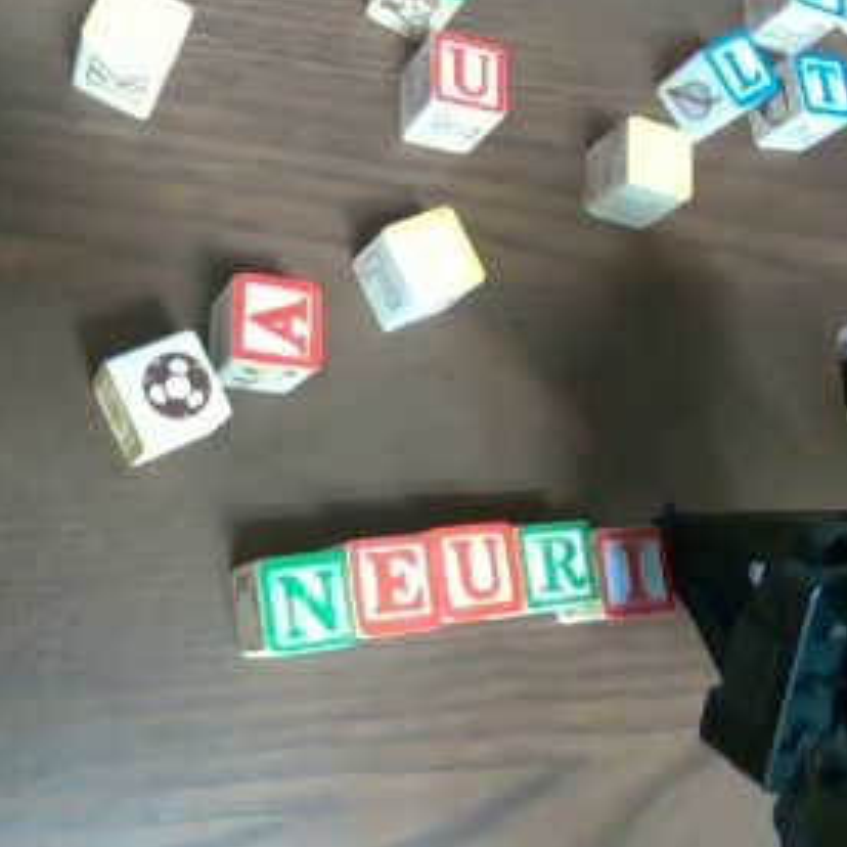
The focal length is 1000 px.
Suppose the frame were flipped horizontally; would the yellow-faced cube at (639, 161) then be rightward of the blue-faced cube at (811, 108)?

yes

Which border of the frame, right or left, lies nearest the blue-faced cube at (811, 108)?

right

